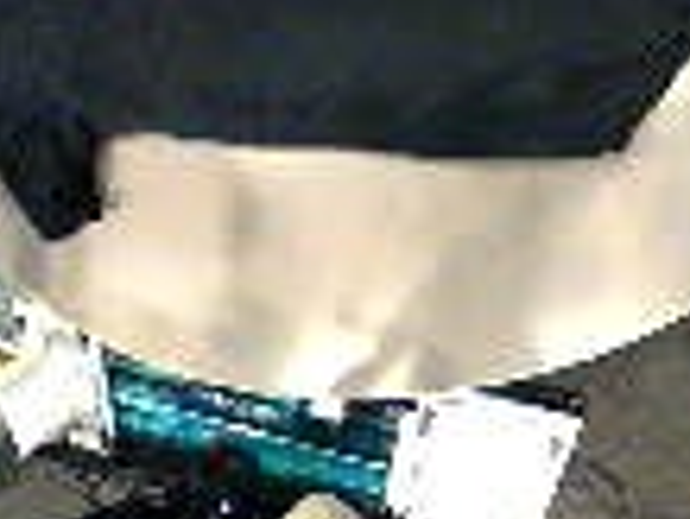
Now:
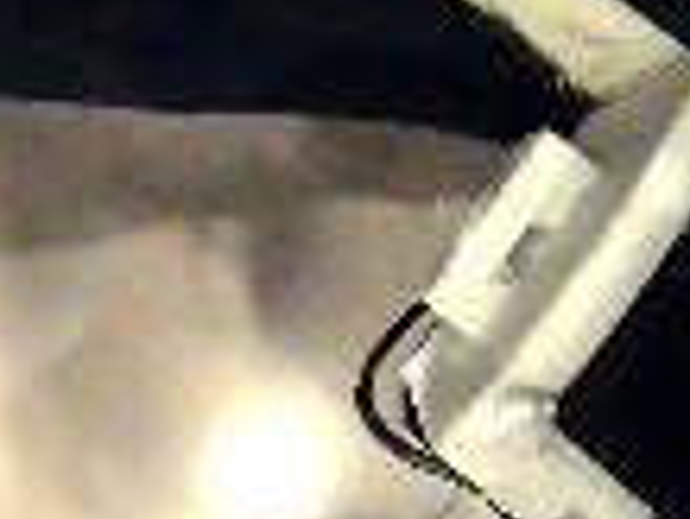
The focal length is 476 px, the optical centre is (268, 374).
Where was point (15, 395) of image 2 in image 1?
[219, 223]
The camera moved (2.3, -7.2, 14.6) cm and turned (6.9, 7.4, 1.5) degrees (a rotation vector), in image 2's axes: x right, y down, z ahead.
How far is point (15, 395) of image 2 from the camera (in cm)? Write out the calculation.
Same point in image 1: (219, 223)
Lens distortion: too large to triangulate
Estimated depth ≈ 17.5 cm
